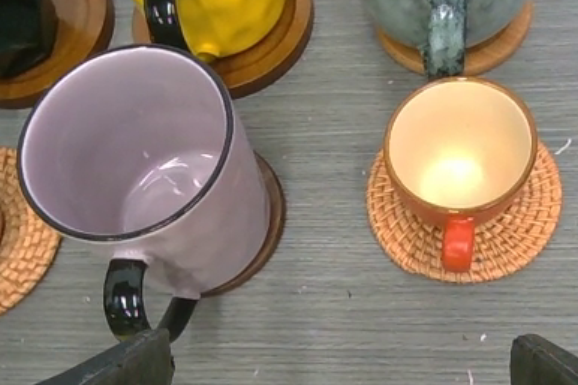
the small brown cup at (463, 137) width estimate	63 mm.
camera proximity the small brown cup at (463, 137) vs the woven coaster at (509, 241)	The small brown cup.
